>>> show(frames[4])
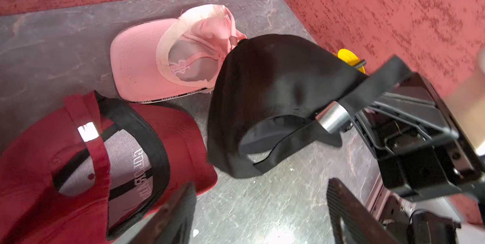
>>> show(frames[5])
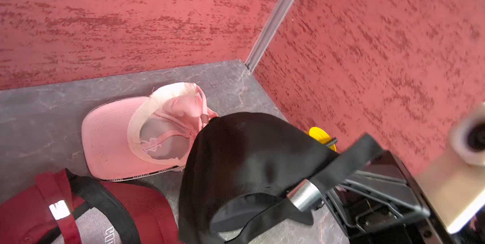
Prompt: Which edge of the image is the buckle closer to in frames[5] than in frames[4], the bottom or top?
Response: Bottom

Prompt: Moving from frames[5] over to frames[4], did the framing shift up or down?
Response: Down

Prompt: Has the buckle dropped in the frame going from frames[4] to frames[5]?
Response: Yes

